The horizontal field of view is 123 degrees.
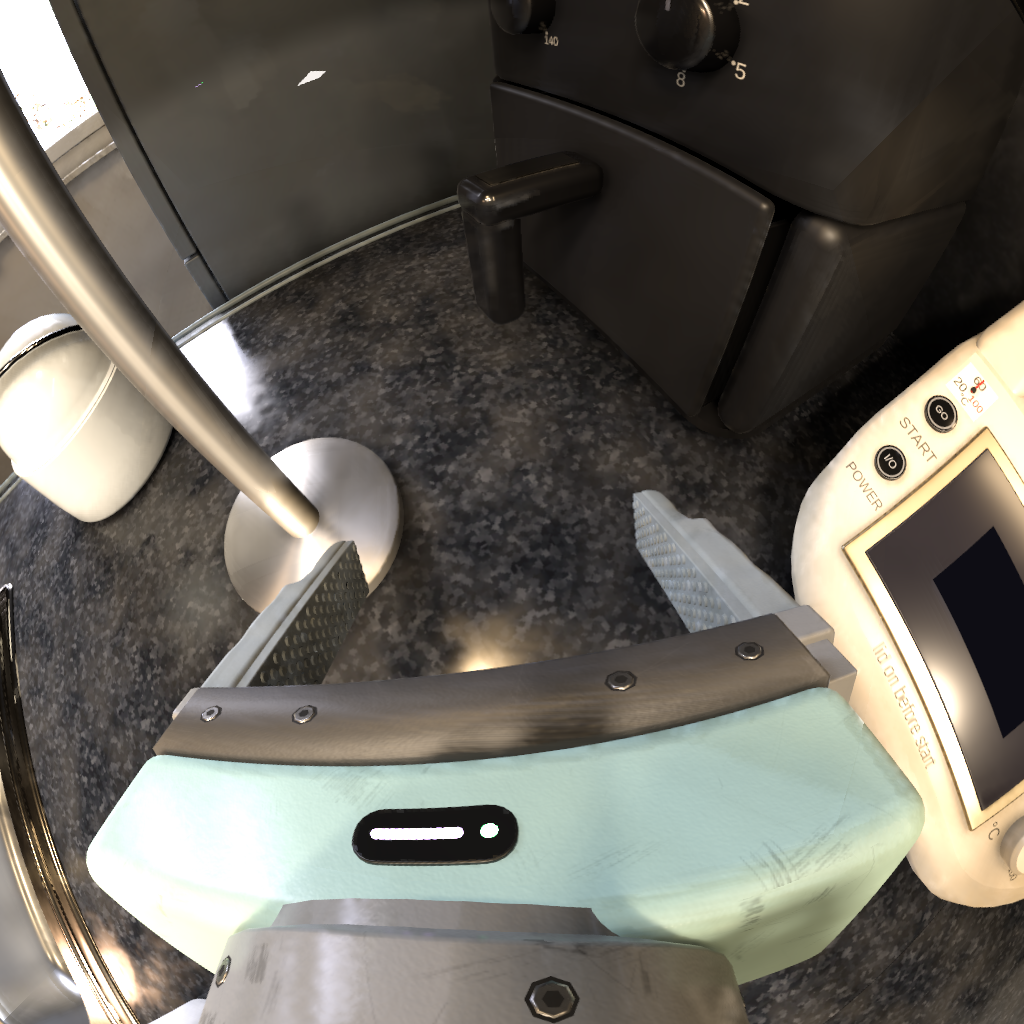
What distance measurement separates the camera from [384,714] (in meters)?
0.066

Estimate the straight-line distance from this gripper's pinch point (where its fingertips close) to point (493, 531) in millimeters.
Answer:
88

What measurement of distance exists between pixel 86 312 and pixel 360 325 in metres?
0.276

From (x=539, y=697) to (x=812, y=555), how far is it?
174 mm

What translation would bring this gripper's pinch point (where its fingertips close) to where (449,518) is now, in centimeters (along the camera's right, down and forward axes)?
(-3.0, -0.9, 9.3)

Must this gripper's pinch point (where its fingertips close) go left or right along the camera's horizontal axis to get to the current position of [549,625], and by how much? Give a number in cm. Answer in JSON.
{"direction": "right", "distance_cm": 2.6}

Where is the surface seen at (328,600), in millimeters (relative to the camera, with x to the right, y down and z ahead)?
(-62, 30, 150)

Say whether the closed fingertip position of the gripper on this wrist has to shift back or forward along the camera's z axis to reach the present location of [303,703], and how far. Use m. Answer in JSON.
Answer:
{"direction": "back", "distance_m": 0.115}

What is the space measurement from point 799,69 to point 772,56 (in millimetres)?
12

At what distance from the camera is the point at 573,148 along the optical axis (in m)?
0.210

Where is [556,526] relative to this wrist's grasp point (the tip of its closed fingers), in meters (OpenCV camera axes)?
(0.032, -0.005, 0.087)

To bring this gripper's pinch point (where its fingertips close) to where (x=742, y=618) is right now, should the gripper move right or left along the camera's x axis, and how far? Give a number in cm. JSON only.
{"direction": "right", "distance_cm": 5.5}

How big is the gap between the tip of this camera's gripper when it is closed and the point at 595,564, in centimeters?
9.4

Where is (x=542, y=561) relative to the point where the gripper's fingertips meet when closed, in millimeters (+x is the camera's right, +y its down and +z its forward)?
(23, 15, 79)

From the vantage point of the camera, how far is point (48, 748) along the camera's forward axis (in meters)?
0.215

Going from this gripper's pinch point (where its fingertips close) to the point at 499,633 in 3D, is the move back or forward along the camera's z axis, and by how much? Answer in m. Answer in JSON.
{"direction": "forward", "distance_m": 0.063}

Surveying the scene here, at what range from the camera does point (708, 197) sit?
0.527ft

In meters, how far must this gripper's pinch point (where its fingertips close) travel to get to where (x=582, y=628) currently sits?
0.090

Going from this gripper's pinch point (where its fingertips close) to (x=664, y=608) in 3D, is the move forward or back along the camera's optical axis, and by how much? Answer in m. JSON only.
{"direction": "forward", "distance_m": 0.062}

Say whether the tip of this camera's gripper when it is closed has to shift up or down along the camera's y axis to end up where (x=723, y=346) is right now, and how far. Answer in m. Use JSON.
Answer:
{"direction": "up", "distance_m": 0.097}
